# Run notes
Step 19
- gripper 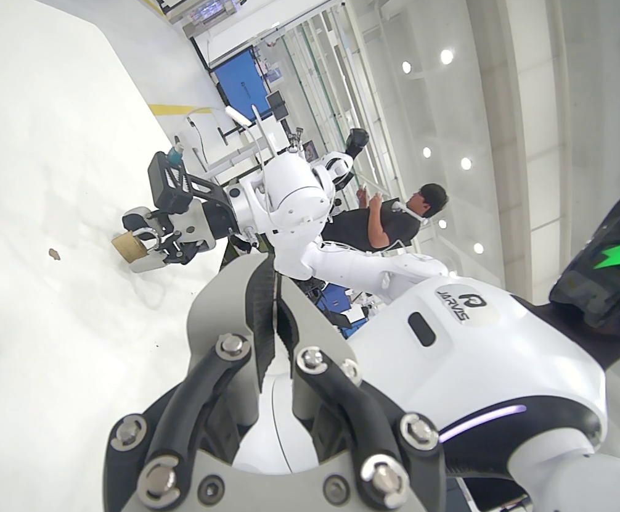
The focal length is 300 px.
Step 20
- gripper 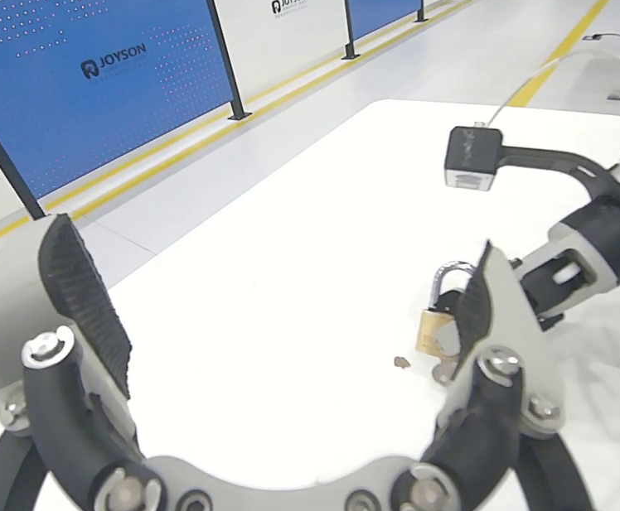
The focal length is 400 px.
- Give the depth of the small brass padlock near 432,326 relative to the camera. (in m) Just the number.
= 0.31
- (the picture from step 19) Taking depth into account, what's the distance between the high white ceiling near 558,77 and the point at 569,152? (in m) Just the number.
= 0.83
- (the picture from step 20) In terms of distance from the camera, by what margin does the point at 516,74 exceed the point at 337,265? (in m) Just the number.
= 2.12
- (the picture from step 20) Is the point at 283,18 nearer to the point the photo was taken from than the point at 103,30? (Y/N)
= N.
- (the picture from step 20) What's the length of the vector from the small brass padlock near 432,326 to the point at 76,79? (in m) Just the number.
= 2.17
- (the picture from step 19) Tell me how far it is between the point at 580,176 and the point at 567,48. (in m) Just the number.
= 1.35
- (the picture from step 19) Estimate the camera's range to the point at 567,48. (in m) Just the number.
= 3.04
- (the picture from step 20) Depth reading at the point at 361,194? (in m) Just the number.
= 0.56
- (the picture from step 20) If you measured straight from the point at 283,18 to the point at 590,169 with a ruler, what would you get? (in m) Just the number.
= 3.00
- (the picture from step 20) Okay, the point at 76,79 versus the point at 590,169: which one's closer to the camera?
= point at 590,169
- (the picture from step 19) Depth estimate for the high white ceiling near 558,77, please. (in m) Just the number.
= 3.29
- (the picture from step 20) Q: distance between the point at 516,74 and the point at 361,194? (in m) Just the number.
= 2.65
